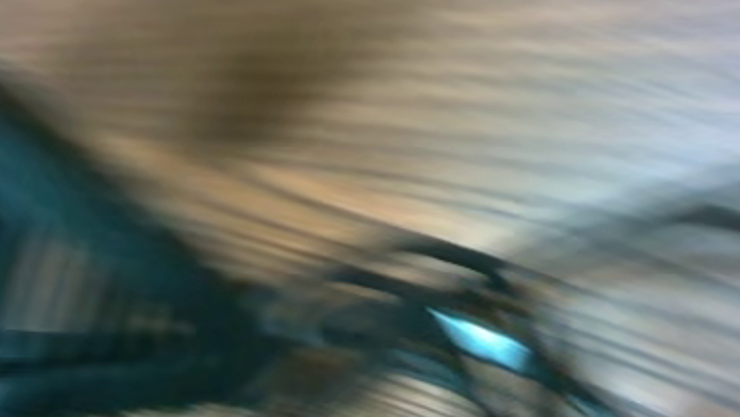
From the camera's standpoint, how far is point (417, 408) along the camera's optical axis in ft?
0.597

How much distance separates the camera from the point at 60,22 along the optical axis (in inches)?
10.96

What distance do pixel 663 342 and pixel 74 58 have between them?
0.247m

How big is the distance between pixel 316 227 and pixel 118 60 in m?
0.120

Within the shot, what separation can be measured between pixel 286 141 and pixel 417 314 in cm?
7.4

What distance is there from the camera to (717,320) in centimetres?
15.6

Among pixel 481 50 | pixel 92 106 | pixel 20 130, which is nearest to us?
pixel 20 130

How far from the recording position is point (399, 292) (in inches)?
7.49

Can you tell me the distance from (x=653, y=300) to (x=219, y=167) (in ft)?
0.471

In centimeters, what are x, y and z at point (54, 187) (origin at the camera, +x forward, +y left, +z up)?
(9.0, 4.6, 0.3)

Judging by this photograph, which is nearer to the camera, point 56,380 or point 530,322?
point 56,380

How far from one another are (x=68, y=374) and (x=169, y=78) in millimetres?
170

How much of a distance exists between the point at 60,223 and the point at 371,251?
0.115 metres

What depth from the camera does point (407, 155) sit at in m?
0.197

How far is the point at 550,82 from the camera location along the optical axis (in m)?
0.183

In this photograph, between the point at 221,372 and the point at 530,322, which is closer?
the point at 221,372

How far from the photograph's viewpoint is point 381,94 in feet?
0.670

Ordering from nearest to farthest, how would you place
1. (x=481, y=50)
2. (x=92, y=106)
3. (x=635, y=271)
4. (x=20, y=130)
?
(x=20, y=130)
(x=635, y=271)
(x=481, y=50)
(x=92, y=106)

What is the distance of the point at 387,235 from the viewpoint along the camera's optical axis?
0.195m

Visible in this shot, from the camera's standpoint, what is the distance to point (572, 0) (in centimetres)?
18.4

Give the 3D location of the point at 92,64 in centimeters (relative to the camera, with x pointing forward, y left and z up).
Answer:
(26.5, 11.7, 6.0)

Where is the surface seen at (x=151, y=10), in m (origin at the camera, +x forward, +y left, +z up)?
(0.255, 0.087, 0.079)

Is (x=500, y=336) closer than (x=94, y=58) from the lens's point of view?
Yes
